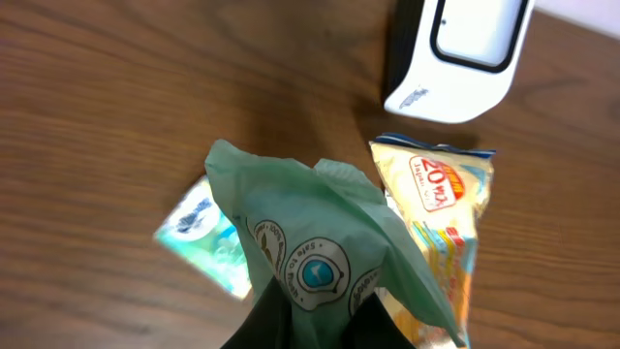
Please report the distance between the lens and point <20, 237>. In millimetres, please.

Approx. 206 mm

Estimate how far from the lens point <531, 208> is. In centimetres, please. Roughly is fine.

Approx. 31 cm

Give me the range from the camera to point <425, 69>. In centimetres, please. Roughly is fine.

Approx. 22 cm

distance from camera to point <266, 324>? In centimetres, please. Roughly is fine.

Approx. 6 cm

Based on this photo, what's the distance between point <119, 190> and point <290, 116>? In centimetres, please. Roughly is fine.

Approx. 14 cm

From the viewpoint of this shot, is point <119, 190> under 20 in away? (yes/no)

Yes

